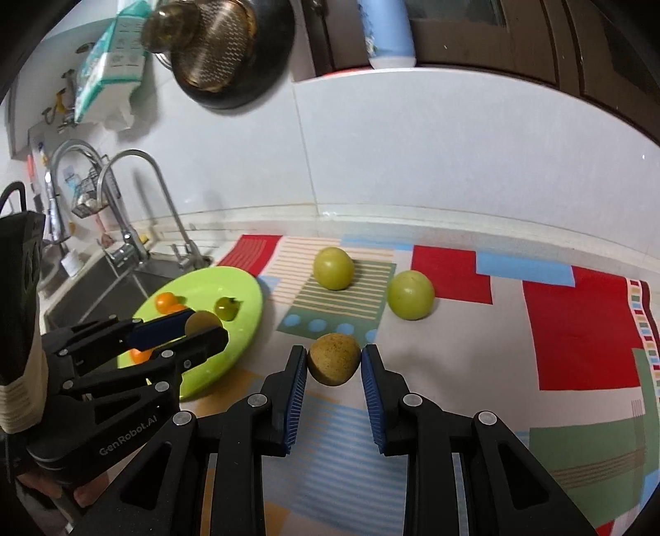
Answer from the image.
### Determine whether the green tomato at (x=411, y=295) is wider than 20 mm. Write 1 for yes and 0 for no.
1

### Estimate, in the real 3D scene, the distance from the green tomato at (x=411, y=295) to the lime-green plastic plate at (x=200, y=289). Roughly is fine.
That's roughly 285 mm.

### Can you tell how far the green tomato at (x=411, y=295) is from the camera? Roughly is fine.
Depth: 232 mm.

